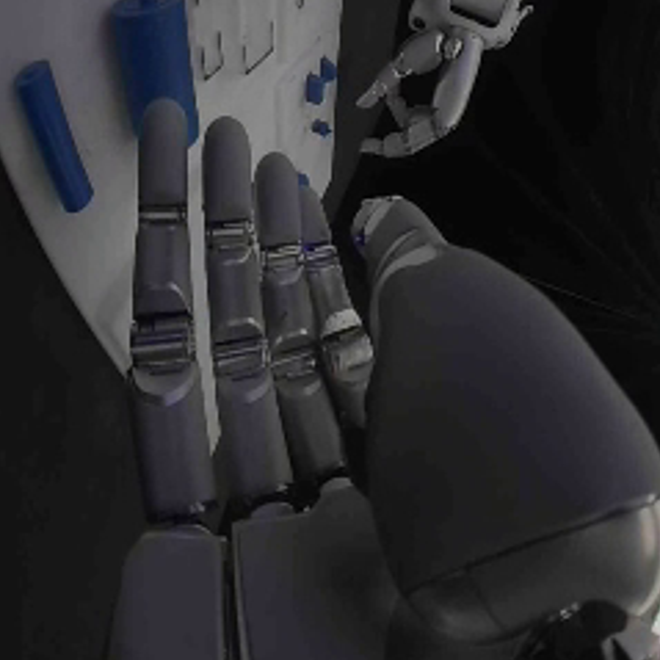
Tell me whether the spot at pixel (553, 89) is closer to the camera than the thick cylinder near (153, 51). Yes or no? no
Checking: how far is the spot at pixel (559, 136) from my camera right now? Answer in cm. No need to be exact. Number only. 78
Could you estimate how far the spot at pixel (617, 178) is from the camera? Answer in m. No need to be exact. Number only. 0.76
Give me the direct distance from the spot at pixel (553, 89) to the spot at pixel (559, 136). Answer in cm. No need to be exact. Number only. 11
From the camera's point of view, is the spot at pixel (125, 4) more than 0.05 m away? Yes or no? yes
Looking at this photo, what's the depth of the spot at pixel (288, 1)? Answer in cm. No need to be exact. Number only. 26
